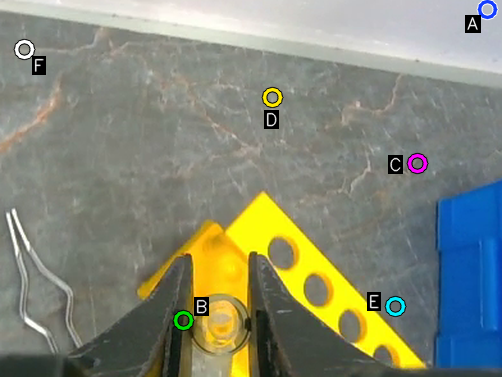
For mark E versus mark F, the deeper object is mark E.
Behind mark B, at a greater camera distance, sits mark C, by forty-one centimetres.
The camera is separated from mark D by forty-five centimetres.
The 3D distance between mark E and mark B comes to thirty-nine centimetres.
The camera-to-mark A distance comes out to fifty centimetres.
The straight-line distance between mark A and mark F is forty-two centimetres.
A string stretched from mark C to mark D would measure seventeen centimetres.
